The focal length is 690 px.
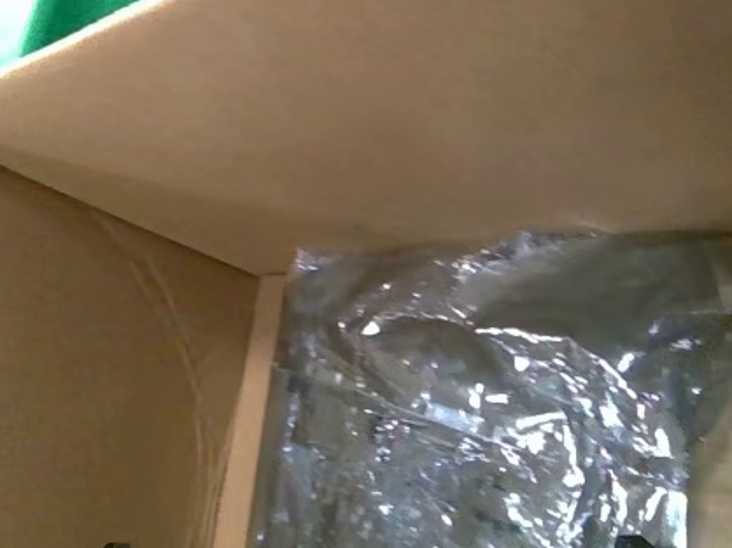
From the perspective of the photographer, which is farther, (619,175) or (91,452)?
(91,452)

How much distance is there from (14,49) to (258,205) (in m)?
0.612

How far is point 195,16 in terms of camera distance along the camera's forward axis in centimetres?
14.6

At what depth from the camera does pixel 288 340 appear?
282 mm

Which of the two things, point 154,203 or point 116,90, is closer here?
point 116,90

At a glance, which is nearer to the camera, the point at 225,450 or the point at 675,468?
the point at 675,468

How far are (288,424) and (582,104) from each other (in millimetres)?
166

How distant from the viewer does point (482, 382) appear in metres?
0.230

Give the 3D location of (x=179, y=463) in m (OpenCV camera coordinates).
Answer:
(-0.080, 0.081, 0.292)

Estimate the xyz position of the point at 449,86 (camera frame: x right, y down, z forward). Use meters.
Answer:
(0.019, -0.043, 0.159)

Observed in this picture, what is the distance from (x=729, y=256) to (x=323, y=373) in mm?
146

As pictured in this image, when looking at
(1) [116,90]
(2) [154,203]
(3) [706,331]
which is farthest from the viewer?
(2) [154,203]

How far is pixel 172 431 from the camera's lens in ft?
0.952

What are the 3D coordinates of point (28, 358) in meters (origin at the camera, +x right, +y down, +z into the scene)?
(-0.119, 0.030, 0.240)

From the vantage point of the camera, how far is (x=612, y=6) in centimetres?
12.7

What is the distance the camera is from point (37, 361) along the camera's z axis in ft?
0.794

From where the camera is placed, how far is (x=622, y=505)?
0.200 m

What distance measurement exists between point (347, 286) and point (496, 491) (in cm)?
9.9

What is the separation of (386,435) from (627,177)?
0.117m

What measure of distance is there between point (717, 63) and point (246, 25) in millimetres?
98

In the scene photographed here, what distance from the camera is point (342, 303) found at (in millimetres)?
272

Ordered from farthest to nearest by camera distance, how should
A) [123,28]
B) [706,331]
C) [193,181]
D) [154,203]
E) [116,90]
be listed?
[154,203], [193,181], [706,331], [116,90], [123,28]

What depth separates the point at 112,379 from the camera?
0.877 ft
